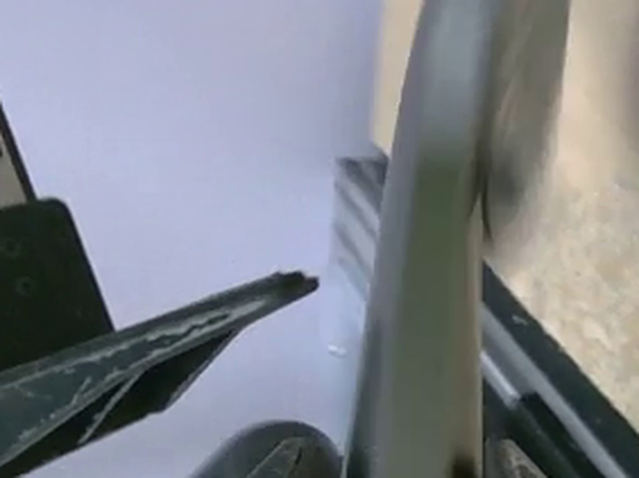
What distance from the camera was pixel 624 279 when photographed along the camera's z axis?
0.319 metres

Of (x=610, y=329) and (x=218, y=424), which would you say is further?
(x=218, y=424)

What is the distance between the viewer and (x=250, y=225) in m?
0.621

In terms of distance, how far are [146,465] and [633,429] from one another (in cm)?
45.9

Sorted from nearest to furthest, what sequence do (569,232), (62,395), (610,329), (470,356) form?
1. (470,356)
2. (62,395)
3. (610,329)
4. (569,232)

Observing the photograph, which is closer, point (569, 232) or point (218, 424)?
point (569, 232)

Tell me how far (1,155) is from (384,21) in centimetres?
34.6

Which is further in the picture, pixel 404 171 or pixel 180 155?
pixel 180 155

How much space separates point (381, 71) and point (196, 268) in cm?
18.7

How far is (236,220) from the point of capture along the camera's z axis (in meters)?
0.617

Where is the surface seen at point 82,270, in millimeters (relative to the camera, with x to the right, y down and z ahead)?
(-59, 8, 231)

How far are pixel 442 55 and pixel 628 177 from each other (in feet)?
0.480

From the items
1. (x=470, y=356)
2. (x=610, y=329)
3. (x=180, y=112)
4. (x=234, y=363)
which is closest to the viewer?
(x=470, y=356)

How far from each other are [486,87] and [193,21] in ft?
1.269

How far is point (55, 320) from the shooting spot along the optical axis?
22.4 centimetres

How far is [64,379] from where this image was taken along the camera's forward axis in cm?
17.7

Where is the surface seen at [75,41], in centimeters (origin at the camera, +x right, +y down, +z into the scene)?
(-13.7, -11.0, 54.0)

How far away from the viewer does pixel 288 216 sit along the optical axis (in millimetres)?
624

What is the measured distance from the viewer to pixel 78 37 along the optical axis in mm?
539

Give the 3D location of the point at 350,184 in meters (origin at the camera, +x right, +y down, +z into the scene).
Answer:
(0.021, -0.036, 0.611)

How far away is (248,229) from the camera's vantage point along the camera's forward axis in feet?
2.040

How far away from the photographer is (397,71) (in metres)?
0.527

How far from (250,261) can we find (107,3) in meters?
0.192
